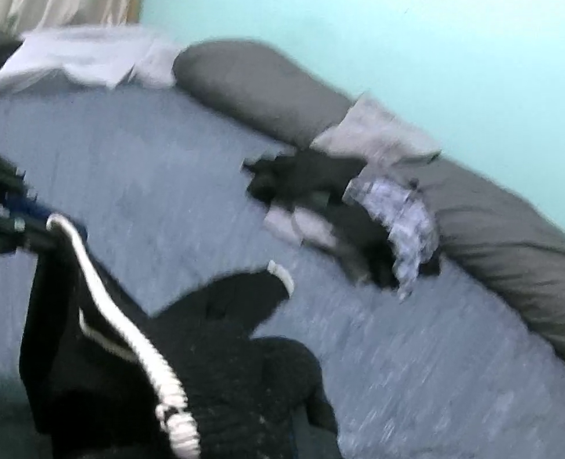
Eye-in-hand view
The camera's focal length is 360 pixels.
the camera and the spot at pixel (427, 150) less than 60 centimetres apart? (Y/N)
N.
